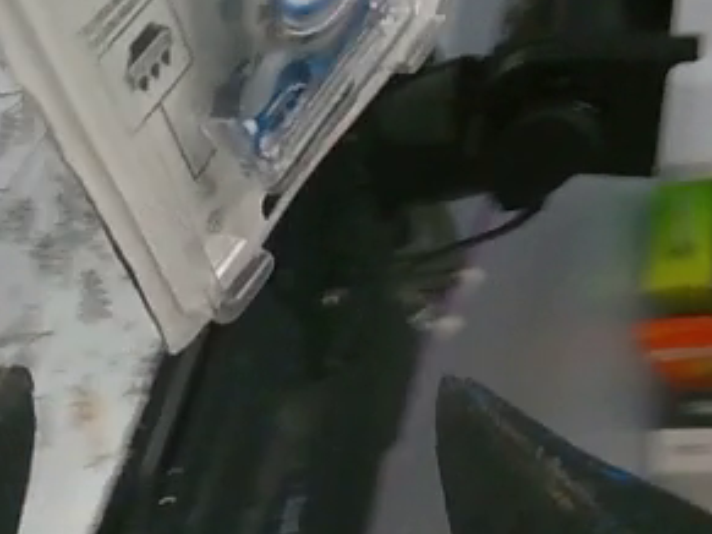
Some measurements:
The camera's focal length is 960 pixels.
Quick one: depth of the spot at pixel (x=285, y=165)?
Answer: 165 mm
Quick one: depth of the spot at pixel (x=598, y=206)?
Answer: 741 mm
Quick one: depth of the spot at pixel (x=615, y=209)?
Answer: 773 mm
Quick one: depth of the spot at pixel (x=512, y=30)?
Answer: 383 mm
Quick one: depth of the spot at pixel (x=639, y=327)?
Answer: 783 mm
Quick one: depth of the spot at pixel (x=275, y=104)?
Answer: 155 mm
